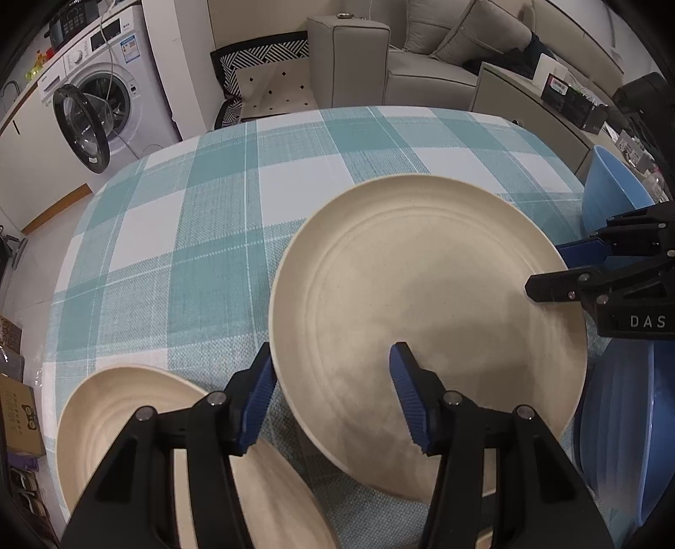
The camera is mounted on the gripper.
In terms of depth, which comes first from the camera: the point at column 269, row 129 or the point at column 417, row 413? point at column 417, row 413
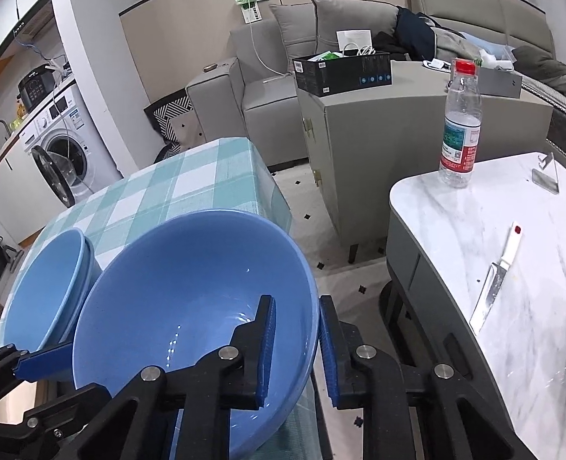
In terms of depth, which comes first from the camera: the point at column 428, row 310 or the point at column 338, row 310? point at column 428, row 310
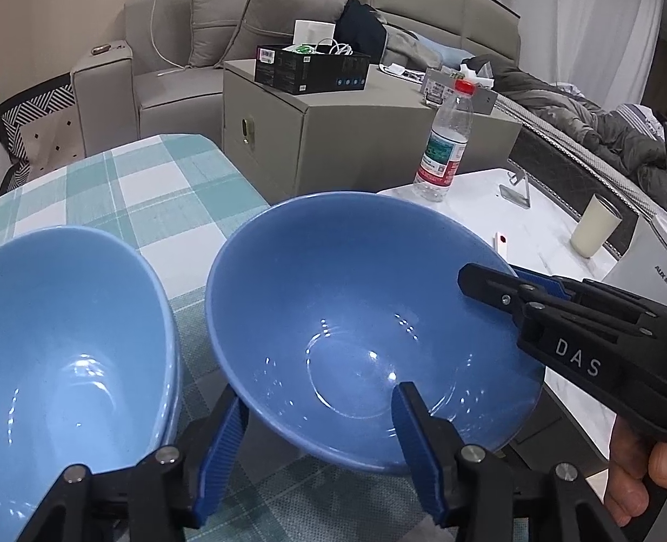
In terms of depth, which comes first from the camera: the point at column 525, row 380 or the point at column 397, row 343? point at column 525, row 380
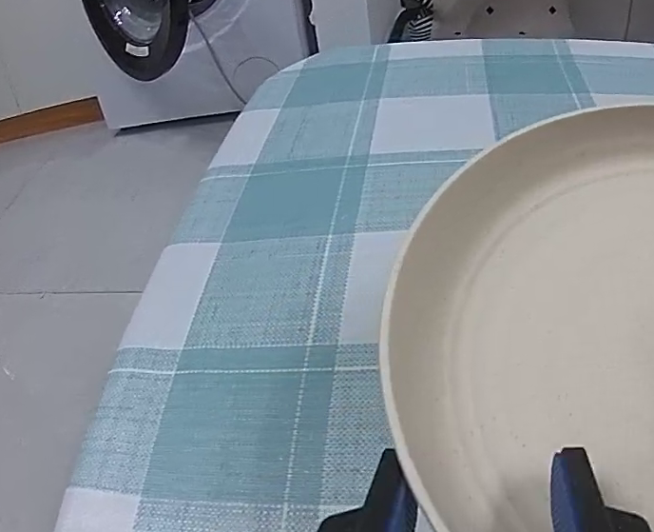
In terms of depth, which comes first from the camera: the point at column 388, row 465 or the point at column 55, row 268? point at column 388, row 465
